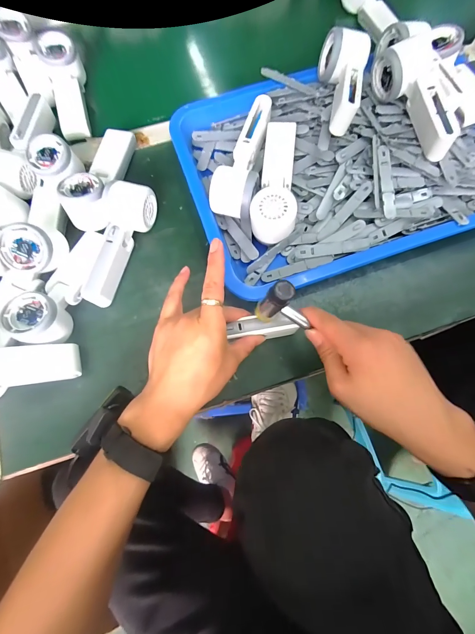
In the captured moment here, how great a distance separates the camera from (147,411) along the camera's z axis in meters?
0.249

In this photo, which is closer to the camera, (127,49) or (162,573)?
(162,573)

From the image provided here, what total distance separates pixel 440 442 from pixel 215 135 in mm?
468

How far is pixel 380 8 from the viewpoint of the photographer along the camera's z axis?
0.523 m

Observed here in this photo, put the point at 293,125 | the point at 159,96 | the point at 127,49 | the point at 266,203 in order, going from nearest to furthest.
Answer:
the point at 266,203 < the point at 293,125 < the point at 127,49 < the point at 159,96

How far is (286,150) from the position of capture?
0.375 metres

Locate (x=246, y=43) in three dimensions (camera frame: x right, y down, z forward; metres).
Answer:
(0.053, -1.604, 1.662)

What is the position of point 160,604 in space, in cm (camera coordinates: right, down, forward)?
(-10.9, 40.8, 40.2)

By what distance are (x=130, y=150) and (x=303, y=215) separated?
0.278 meters

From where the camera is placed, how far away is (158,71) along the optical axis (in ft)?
3.026

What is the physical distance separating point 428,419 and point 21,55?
77.4 centimetres

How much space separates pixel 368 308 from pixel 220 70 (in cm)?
221.7

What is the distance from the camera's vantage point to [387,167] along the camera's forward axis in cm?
36.1

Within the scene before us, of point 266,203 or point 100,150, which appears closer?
point 266,203

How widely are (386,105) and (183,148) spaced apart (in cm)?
29.8

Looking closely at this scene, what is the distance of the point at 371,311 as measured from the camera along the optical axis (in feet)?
1.220

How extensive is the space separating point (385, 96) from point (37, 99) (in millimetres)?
513

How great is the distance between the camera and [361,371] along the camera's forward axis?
24.3cm

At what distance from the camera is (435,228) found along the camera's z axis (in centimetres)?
36.5

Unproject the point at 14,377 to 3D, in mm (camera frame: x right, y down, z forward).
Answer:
(-242, 65, 308)

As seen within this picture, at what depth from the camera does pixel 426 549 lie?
96.0cm

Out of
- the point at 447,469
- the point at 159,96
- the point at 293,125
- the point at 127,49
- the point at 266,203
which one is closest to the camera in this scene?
the point at 447,469

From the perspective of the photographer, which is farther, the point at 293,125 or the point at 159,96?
the point at 159,96
